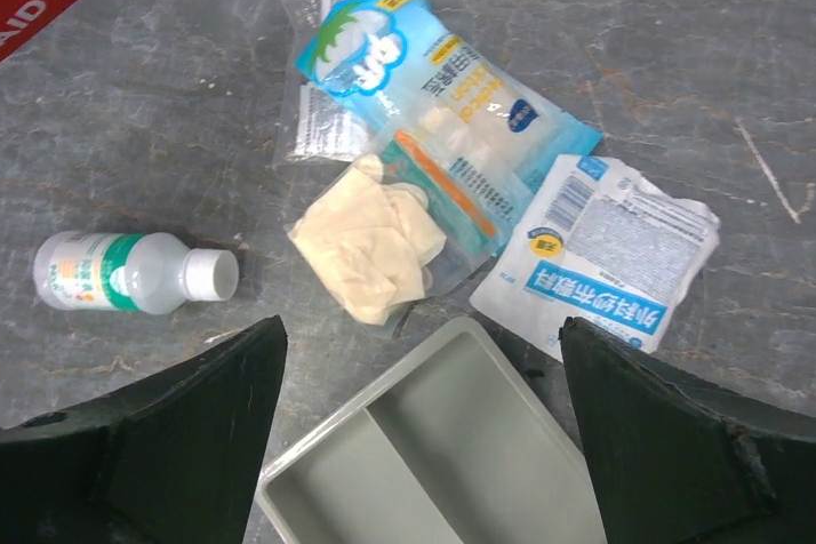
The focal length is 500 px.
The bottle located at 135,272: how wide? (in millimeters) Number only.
41
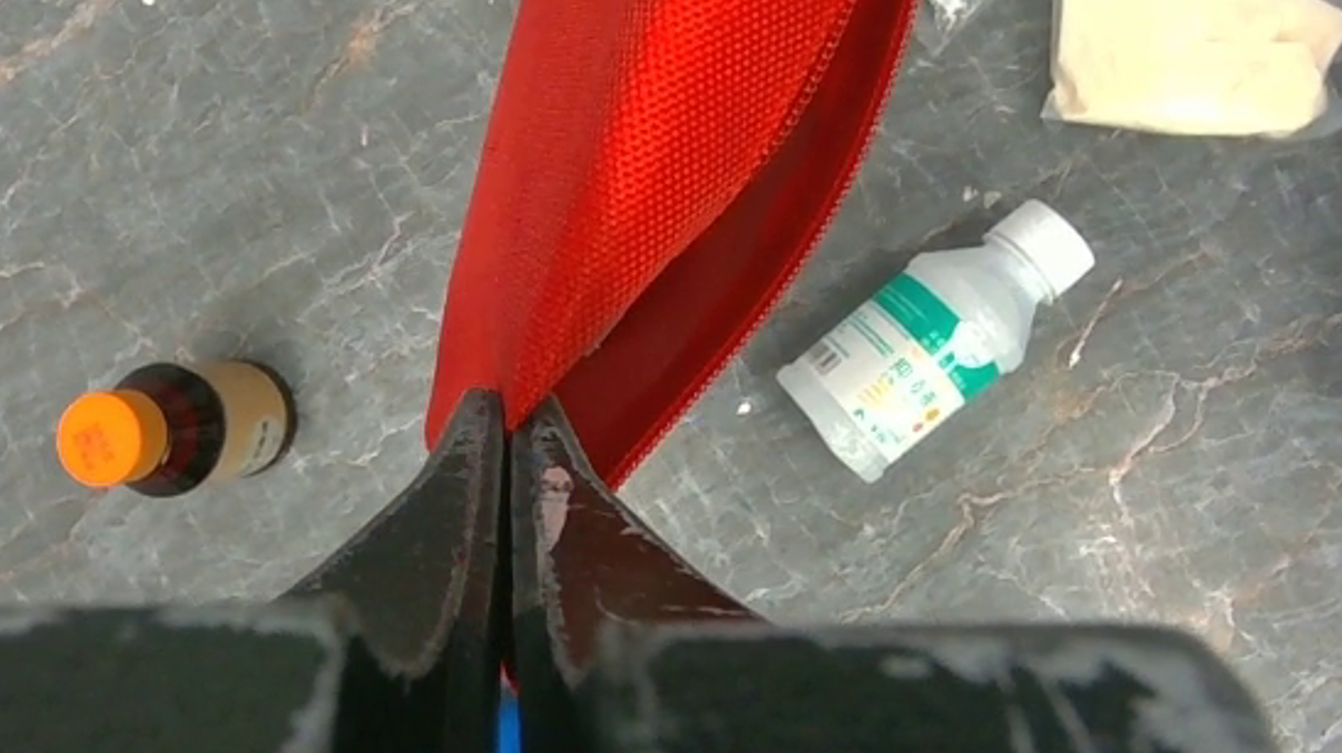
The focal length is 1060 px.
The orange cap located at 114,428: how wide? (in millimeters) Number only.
33
